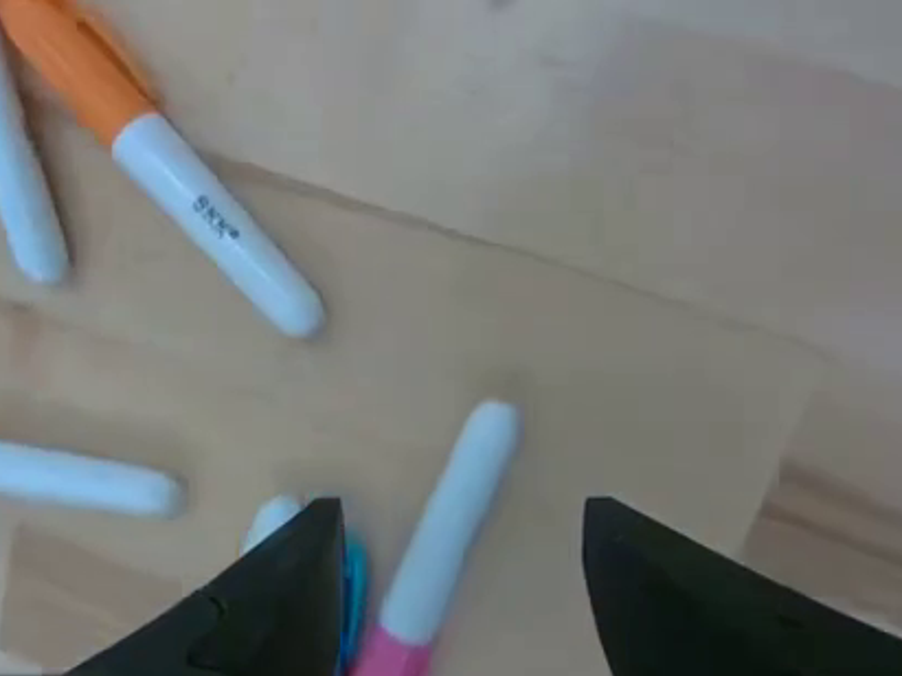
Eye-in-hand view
If a loop walks image rows from top to bottom, which of the pink-capped marker at (x=426, y=576) or the orange-capped marker at (x=159, y=161) does it hit last?
Answer: the pink-capped marker
If you pull the orange-capped marker at (x=159, y=161) toward the centre of the photo, on which side of it are you, left or right?
Answer: right
Which direction, left or right as seen by the camera, moves the pink-capped marker at (x=426, y=576) horizontally farther from the orange-capped marker at (x=159, y=161)?
Answer: right
